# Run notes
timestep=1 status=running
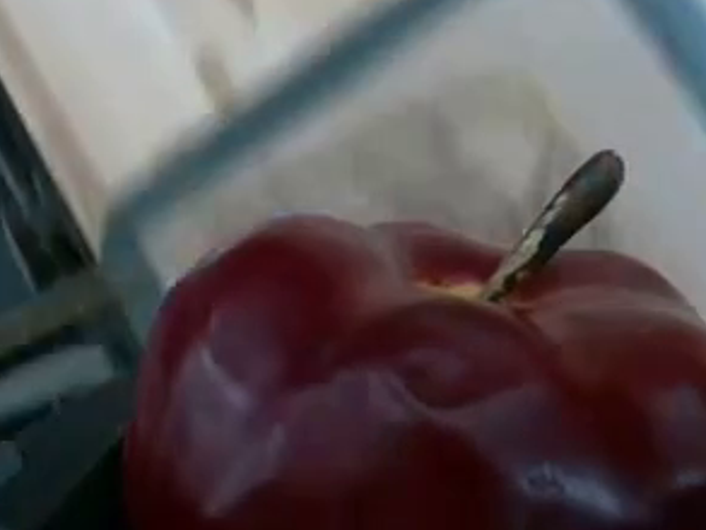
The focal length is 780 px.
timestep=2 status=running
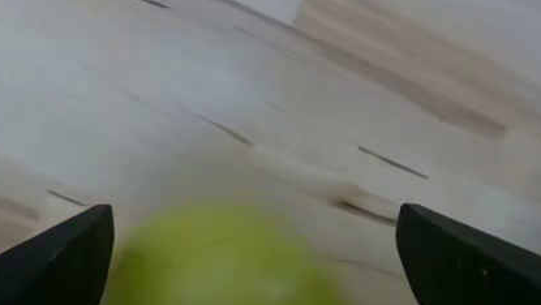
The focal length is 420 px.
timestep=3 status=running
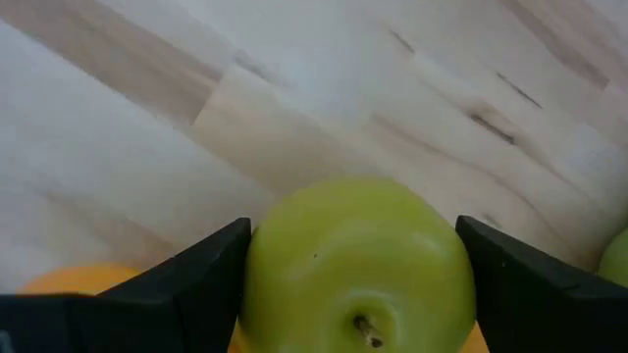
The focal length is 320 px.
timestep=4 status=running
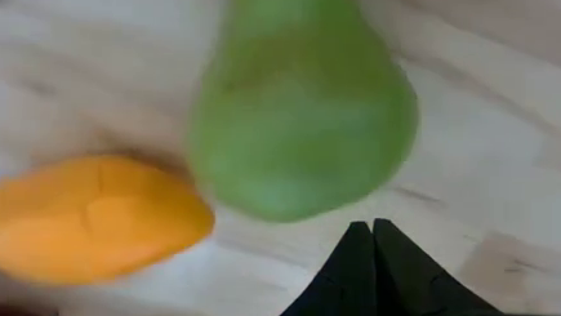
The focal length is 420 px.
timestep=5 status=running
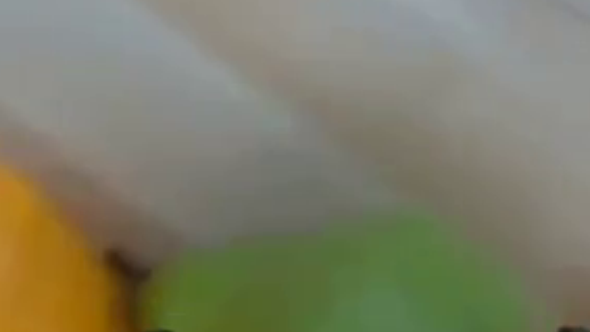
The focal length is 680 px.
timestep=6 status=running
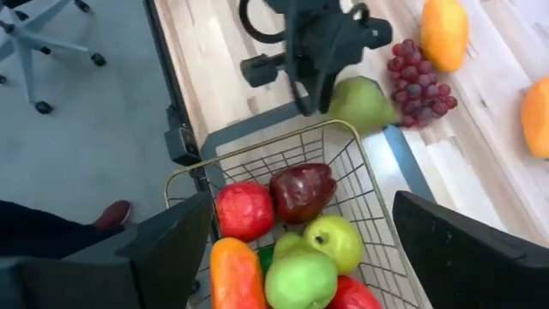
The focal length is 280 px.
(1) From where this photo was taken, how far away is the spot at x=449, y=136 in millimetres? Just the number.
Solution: 394
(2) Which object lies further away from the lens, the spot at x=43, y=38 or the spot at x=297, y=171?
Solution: spot at x=43, y=38
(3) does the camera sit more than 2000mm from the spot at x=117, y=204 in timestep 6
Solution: No.
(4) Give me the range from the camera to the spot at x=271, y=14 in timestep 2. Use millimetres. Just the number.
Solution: 156
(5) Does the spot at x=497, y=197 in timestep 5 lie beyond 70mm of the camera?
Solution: Yes.
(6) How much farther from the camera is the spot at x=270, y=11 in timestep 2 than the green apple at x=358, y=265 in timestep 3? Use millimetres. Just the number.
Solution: 78
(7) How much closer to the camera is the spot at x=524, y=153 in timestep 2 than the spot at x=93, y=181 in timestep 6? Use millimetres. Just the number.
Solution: 1095
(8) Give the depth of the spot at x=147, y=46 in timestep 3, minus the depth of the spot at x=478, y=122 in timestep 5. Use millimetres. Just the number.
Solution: -33
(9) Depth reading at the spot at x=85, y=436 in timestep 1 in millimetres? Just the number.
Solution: 79
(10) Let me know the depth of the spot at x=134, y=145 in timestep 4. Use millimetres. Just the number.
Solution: 201
